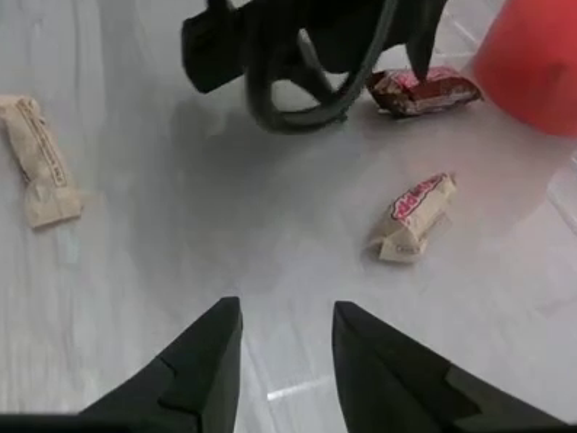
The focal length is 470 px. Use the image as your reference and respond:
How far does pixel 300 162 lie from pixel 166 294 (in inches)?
4.60

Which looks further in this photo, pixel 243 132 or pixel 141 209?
pixel 243 132

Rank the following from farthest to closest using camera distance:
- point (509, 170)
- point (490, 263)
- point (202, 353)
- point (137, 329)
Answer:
1. point (509, 170)
2. point (490, 263)
3. point (137, 329)
4. point (202, 353)

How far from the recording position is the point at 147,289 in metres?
0.209

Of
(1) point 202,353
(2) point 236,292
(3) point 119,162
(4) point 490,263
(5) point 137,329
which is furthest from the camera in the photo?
(4) point 490,263

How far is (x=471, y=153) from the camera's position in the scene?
13.09 inches

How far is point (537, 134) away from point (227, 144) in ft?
0.774

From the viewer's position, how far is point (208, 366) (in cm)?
6.9

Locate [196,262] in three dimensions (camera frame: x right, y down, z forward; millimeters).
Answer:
(-44, 22, 225)

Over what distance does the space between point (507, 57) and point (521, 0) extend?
37 mm

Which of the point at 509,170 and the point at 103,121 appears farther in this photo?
the point at 509,170

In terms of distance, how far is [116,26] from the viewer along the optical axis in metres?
0.308

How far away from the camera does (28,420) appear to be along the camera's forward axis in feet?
0.109

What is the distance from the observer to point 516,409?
0.207 feet

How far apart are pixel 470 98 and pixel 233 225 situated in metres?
0.214

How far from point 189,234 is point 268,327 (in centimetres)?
6.0

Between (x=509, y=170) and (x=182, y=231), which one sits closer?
(x=182, y=231)

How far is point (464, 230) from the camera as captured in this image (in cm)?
28.8

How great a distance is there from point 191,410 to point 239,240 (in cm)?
18.3

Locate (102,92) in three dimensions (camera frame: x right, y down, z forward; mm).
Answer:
(-109, -73, 271)

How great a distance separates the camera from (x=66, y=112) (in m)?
0.255

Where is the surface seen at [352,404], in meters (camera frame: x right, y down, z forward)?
(0.012, 0.036, 0.091)

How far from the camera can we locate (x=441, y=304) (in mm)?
252
